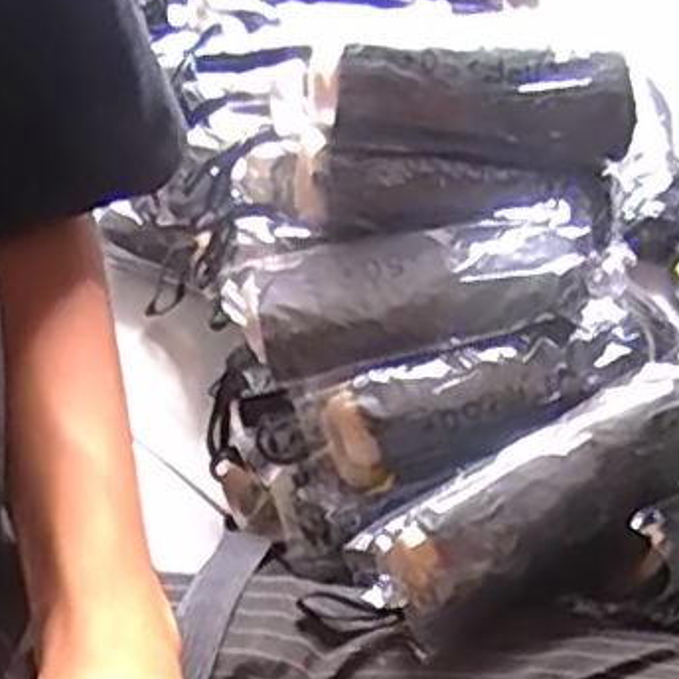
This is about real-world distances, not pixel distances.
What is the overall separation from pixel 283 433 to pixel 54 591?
30.2 cm

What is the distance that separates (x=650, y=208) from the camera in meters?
0.834

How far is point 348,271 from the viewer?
1.847 ft

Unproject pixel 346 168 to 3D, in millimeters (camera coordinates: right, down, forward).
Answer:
(4, -89, 591)

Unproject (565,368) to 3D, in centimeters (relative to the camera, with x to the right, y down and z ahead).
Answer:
(11.3, 1.4, 55.5)

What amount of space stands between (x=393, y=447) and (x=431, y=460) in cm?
2.0

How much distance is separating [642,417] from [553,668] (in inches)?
4.80

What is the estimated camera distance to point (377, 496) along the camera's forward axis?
0.566 metres

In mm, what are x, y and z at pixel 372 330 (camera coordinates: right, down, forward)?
(16, -4, 554)

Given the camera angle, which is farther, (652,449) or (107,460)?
(652,449)

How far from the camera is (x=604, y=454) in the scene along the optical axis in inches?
19.59

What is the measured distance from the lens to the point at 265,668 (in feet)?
1.551

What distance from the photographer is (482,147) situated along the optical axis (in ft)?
1.917

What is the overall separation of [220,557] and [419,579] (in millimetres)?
107

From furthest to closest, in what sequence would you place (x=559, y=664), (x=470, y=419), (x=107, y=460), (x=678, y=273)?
(x=678, y=273), (x=470, y=419), (x=559, y=664), (x=107, y=460)

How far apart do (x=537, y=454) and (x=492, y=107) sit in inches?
7.45

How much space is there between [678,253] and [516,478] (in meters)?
0.408

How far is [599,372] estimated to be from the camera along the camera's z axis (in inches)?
21.87

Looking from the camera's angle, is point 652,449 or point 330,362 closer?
point 652,449

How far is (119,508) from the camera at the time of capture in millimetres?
354

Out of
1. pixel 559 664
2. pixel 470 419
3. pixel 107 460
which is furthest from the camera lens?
pixel 470 419

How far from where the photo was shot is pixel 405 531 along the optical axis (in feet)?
1.572

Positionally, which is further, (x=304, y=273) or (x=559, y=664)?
(x=304, y=273)
